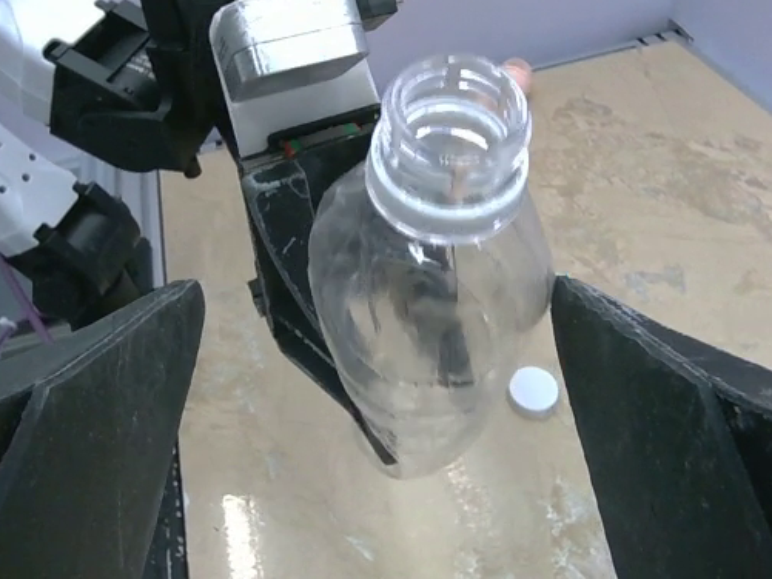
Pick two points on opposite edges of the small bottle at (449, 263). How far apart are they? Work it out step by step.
Actual span ≈ 5.9 cm
Edge pixels: (312, 283), (547, 250)
Apparent span = √((547 - 312)² + (283 - 250)²) = 237 px
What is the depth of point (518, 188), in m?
0.119
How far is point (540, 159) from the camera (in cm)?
67.8
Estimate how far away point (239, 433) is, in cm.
48.2
